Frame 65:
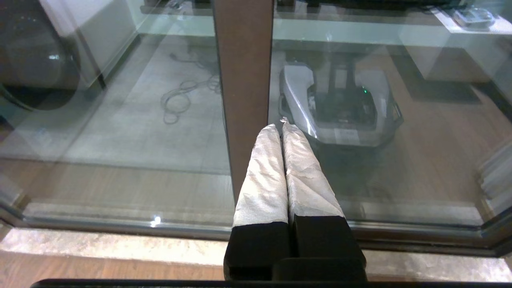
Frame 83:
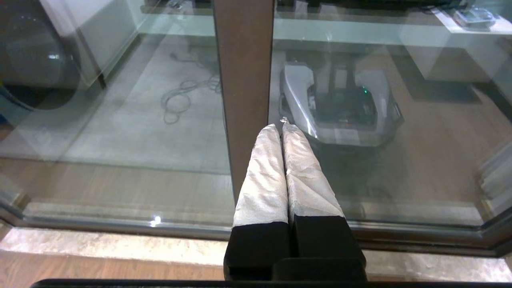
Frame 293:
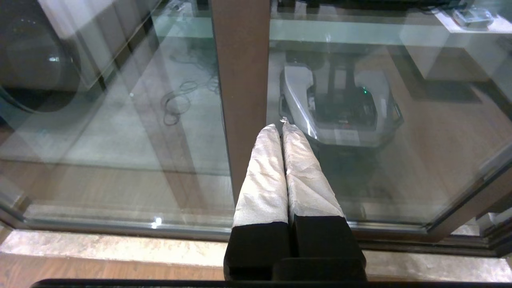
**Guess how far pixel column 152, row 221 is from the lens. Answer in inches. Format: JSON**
{"value_in": 29.2}

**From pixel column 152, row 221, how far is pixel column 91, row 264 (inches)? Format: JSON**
{"value_in": 7.3}

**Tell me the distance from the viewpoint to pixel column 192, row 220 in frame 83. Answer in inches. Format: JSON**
{"value_in": 29.6}

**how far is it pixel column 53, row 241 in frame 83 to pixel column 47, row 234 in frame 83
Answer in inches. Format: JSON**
{"value_in": 1.4}

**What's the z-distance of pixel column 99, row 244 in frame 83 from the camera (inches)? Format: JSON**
{"value_in": 28.6}

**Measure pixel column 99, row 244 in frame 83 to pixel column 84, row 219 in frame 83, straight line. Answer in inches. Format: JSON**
{"value_in": 3.5}

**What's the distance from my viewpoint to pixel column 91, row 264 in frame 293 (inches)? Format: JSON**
{"value_in": 27.4}

